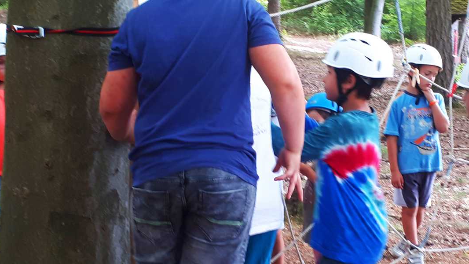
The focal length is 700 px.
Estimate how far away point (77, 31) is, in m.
2.264
